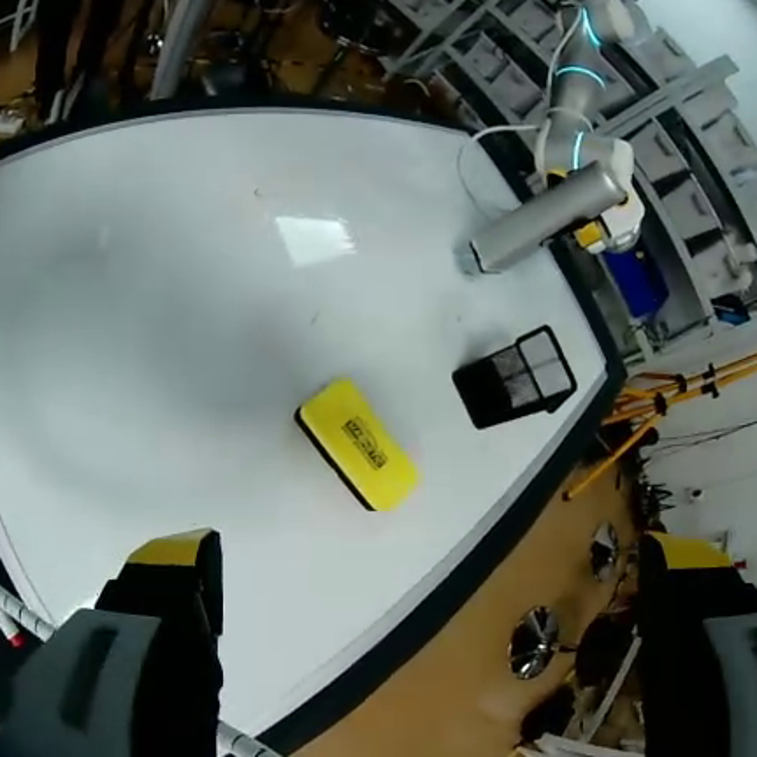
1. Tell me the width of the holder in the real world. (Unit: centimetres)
approximately 6.9 centimetres
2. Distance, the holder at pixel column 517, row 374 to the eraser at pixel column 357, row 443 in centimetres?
approximately 16.4 centimetres
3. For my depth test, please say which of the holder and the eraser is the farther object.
the holder
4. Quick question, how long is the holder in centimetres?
approximately 12.4 centimetres
